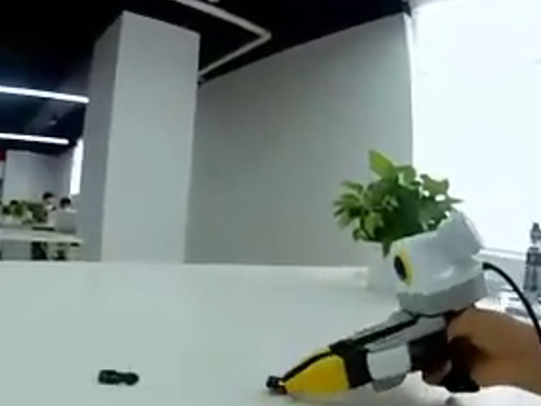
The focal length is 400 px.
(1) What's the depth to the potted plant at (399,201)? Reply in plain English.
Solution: I'd say 1.0 m.
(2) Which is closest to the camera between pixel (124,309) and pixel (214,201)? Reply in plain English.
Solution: Pixel (124,309) is closest.
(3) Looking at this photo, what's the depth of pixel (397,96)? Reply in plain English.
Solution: It's 2.6 m away.
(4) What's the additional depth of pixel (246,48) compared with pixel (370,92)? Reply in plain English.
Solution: 0.8 m behind.
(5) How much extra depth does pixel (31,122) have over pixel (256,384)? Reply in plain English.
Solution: by 4.4 m
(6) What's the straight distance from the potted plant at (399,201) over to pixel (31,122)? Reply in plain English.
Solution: The distance is about 5.3 m.
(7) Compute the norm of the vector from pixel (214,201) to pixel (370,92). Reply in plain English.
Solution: That's roughly 1.9 m.
